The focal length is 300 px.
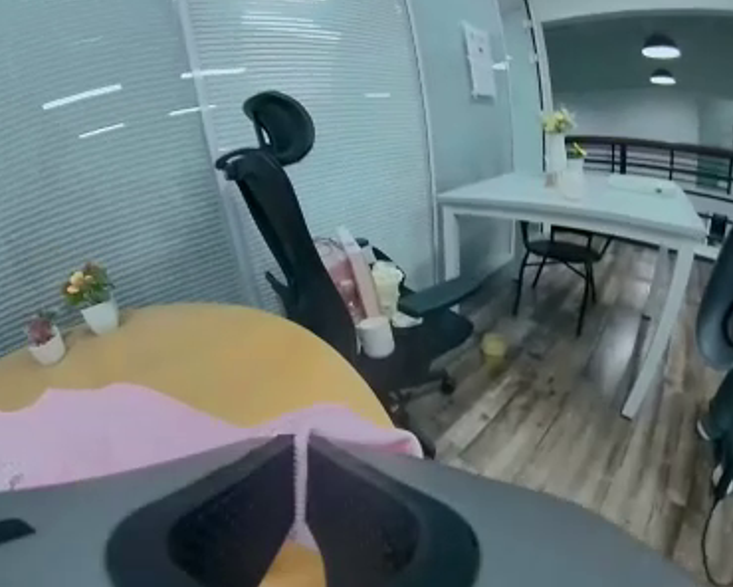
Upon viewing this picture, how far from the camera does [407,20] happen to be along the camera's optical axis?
3.945 ft

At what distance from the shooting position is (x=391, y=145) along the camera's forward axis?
4.371 ft

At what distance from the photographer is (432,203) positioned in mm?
1636

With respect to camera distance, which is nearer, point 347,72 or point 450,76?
point 347,72

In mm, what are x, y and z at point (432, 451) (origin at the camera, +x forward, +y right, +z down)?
(974, 241, 537)

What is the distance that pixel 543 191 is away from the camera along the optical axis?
1.192 meters

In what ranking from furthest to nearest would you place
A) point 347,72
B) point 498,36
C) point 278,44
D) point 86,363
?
point 498,36 > point 347,72 > point 278,44 > point 86,363

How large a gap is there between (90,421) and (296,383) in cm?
26.5

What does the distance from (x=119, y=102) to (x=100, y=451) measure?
933mm

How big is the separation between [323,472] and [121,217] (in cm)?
97.7

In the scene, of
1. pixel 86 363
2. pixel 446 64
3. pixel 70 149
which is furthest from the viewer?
pixel 446 64

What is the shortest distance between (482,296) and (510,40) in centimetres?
204.9

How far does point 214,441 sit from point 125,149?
89.0 centimetres

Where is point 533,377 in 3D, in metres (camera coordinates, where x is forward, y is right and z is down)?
(1.296, 0.769, 0.377)

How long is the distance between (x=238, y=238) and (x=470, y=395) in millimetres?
1121

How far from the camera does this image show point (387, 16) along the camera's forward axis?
1.119m

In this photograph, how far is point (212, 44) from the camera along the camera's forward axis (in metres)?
0.707

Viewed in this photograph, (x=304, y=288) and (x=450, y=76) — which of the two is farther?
(x=450, y=76)

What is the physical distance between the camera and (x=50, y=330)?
1.235 ft

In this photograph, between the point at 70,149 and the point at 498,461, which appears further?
the point at 498,461

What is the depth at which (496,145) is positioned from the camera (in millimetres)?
2005

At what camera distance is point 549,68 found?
2.421m

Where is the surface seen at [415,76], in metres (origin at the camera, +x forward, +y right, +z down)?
(1.327, 0.281, -1.081)
